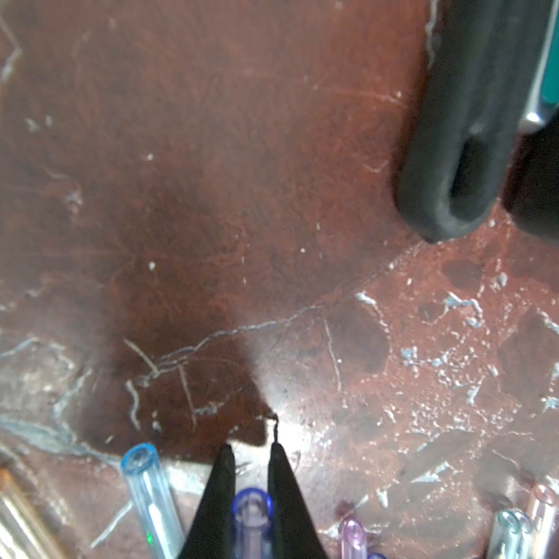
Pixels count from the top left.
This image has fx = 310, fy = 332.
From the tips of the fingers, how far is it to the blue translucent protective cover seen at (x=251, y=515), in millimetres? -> Distance is 15 mm.
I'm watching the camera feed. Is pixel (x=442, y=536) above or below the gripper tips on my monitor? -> Pixel (x=442, y=536) appears below the gripper tips in the frame.
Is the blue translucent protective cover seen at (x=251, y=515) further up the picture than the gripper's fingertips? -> No.
